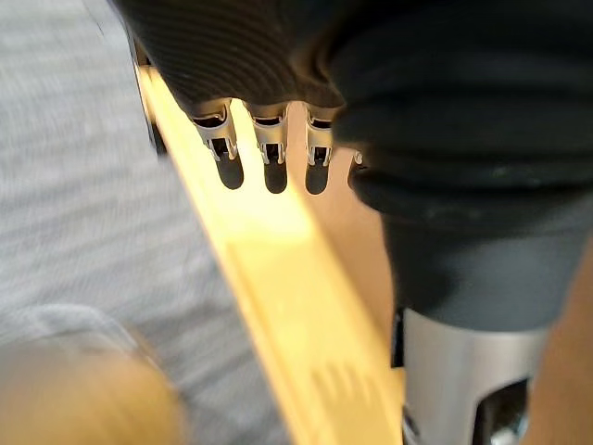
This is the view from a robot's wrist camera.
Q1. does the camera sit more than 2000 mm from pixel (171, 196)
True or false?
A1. False

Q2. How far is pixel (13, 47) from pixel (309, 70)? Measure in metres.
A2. Roughly 1.048 m.

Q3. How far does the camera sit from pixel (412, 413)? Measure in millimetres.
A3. Approximately 71 mm.

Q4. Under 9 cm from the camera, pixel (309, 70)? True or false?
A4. True

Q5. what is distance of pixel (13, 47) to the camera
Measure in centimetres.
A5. Depth: 68.3 cm.

